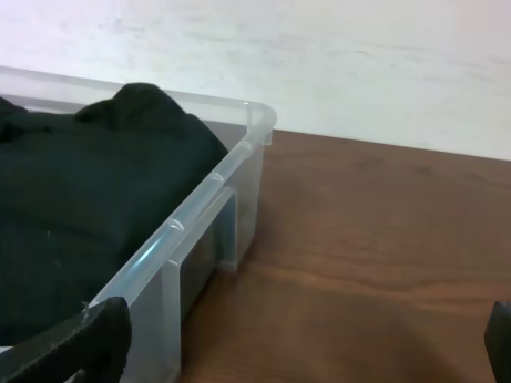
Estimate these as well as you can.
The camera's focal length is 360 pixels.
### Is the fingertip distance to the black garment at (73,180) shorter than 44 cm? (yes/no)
yes

